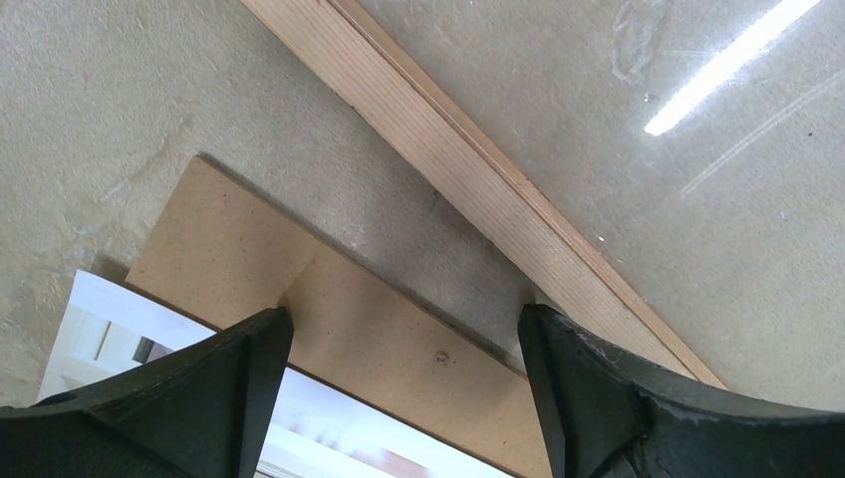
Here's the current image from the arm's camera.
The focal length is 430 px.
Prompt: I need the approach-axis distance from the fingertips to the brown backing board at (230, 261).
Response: 0.5 inches

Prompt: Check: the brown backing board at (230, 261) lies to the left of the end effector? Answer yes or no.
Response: yes

